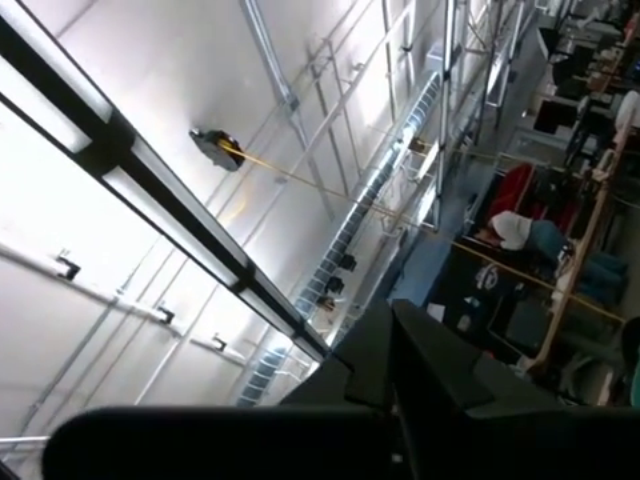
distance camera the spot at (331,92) 133.7 in
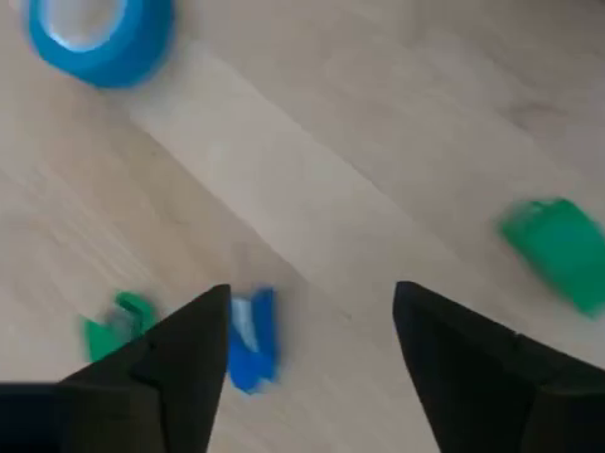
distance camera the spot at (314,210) 6.5 in
